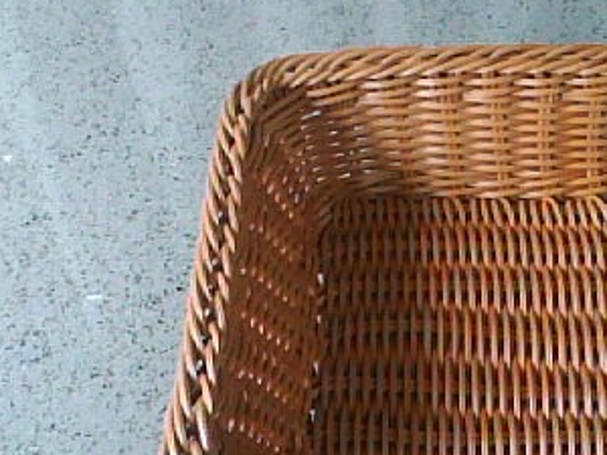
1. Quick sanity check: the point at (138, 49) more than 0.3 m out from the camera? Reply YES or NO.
YES
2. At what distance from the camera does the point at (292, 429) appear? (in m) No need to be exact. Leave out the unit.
0.36
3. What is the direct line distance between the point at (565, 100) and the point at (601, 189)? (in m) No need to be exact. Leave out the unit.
0.04
